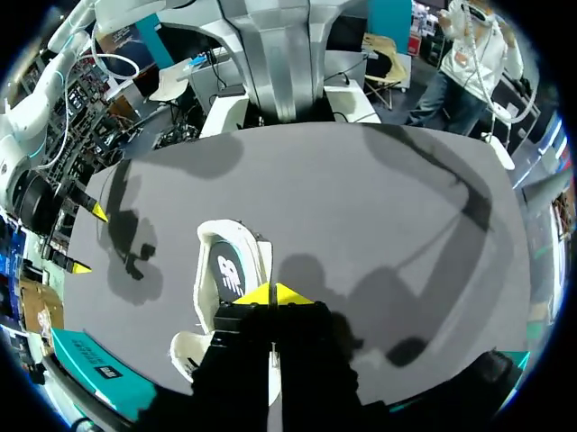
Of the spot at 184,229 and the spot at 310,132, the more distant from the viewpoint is the spot at 310,132.
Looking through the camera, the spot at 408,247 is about 27 cm away.
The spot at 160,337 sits 26 cm from the camera.
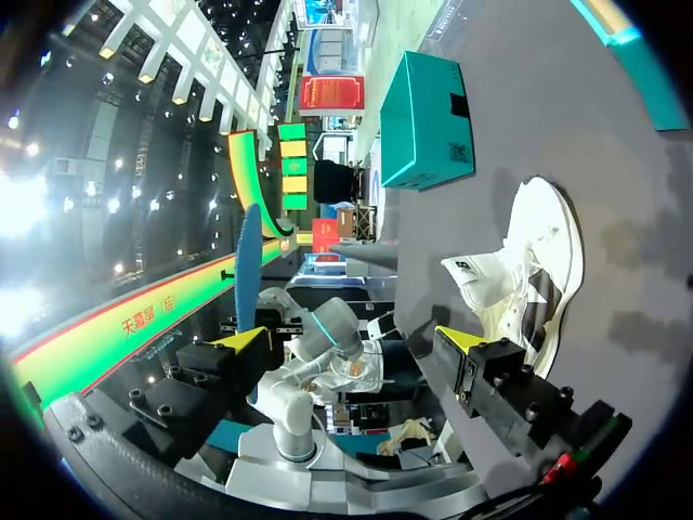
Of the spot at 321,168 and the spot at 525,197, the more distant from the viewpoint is the spot at 321,168.
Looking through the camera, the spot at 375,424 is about 323 cm away.
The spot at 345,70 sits 598 cm from the camera.
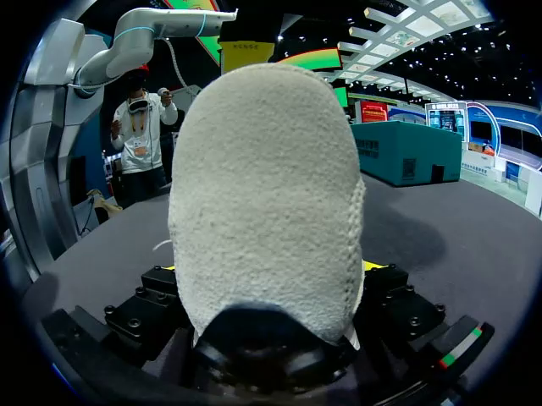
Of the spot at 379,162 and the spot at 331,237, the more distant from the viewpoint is the spot at 379,162.
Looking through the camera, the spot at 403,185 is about 32 cm away.
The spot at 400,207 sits 23 cm from the camera.
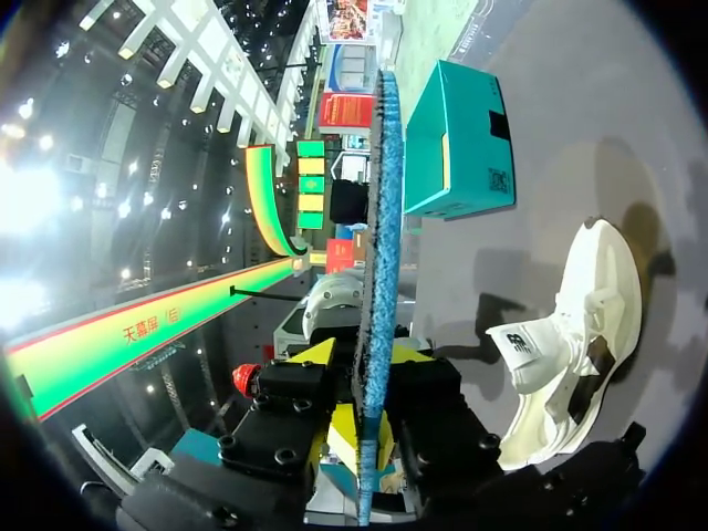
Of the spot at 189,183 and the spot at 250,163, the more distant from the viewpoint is the spot at 250,163.
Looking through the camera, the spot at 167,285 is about 436 cm away.
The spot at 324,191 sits 760 cm from the camera.
